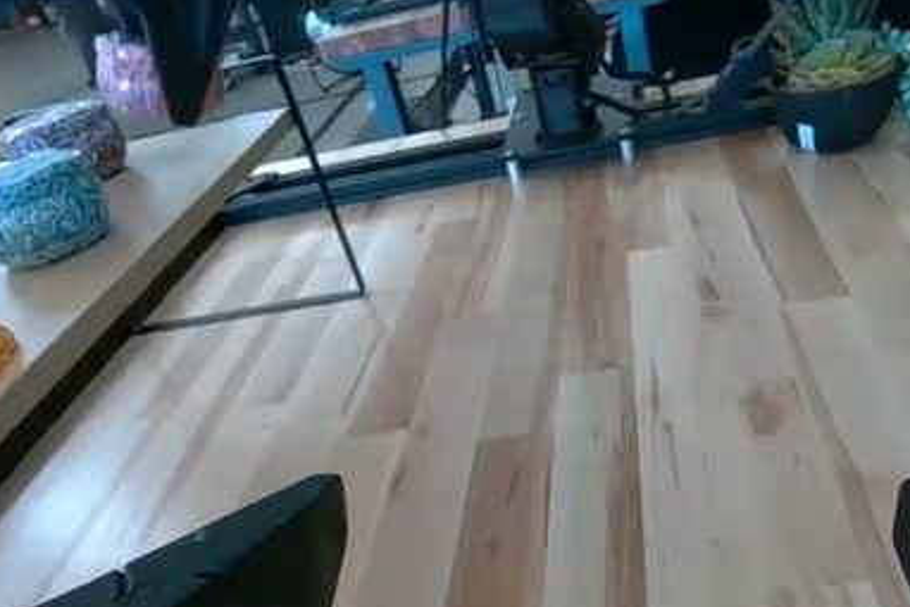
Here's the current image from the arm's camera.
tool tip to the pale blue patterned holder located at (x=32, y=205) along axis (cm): 25.4
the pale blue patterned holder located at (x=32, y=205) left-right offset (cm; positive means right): -24.5
